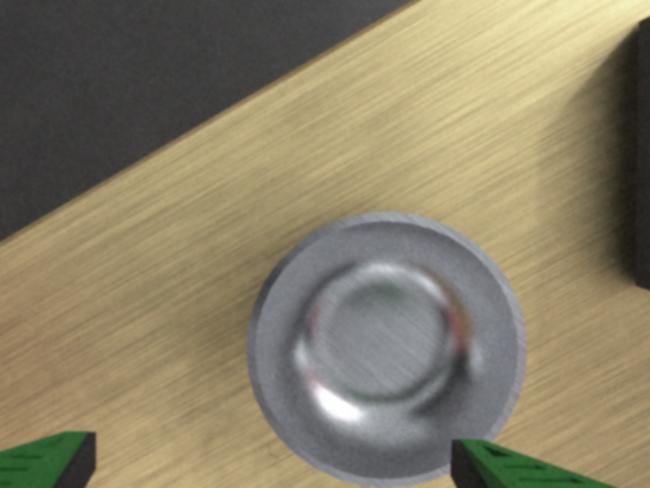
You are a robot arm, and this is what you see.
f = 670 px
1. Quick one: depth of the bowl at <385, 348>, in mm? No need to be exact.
Approximately 248 mm
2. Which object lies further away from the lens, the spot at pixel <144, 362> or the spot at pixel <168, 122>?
The spot at pixel <168, 122>
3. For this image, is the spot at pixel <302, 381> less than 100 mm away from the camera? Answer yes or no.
No
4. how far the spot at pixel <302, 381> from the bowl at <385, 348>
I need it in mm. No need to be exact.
Approximately 32 mm
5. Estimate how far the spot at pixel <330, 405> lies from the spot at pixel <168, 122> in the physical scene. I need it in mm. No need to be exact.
Approximately 691 mm
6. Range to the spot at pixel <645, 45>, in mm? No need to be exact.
Approximately 238 mm
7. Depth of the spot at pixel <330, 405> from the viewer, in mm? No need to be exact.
Approximately 245 mm
